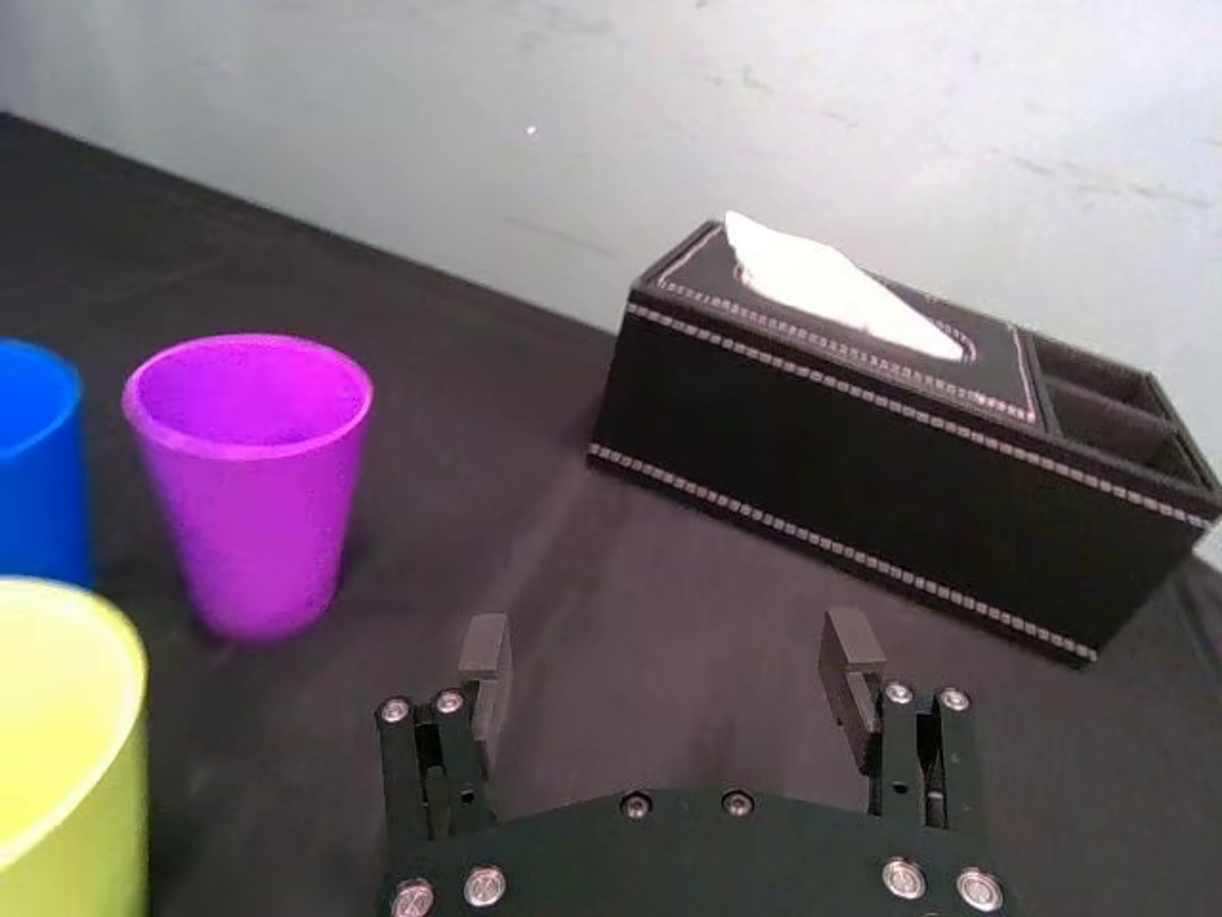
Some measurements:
Would you mind estimating how wide the purple cup at (249, 421) is?
(1) 0.057 m
(2) 0.040 m
Answer: (1) 0.057 m
What depth would a depth sensor at the camera report for the yellow-green cup at (73, 734)?
(1) 0.160 m
(2) 0.077 m
Answer: (1) 0.160 m
What is the true length of the purple cup at (249, 421), not its size in pixels?
(1) 0.093 m
(2) 0.134 m
Answer: (1) 0.093 m
Work out whether the blue cup at (44, 501) or the tissue box at (1024, 486) is the more distant one.
(1) the tissue box
(2) the blue cup
Answer: (1) the tissue box
